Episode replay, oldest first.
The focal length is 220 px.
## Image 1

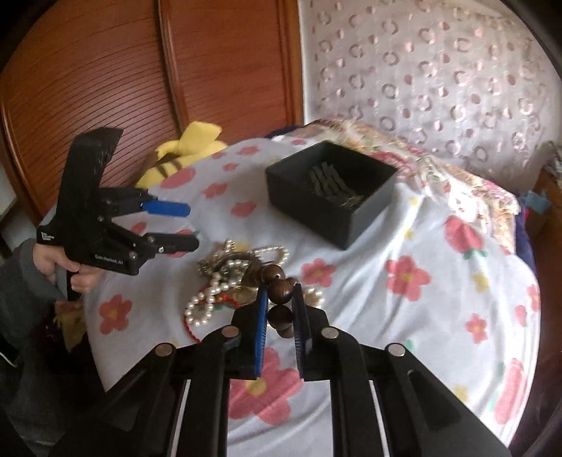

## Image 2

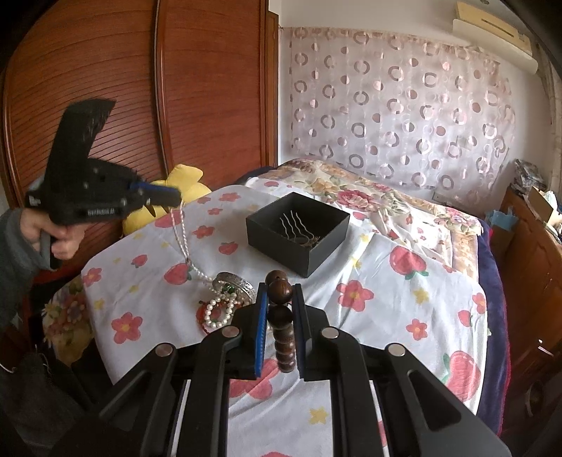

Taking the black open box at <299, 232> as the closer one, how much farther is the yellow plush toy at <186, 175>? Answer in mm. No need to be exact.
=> 334
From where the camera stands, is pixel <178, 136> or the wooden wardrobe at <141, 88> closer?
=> wooden wardrobe at <141, 88>
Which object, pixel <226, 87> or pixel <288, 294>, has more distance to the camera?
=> pixel <226, 87>
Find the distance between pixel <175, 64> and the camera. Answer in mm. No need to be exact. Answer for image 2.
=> 640
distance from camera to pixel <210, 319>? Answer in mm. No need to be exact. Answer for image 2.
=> 258
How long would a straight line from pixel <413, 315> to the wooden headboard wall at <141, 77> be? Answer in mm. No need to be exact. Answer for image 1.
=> 1020
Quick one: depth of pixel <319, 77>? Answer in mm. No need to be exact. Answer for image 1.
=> 1725
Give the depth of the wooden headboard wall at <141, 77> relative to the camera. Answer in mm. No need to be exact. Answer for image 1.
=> 528
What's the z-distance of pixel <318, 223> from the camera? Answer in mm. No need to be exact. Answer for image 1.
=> 240
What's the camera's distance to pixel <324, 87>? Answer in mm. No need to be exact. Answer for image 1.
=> 1772
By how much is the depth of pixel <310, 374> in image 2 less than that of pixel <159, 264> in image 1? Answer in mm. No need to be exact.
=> 172
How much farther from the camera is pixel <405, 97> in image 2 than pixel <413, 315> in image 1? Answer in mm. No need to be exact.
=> 1193
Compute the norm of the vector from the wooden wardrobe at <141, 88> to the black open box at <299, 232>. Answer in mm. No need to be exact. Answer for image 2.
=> 894
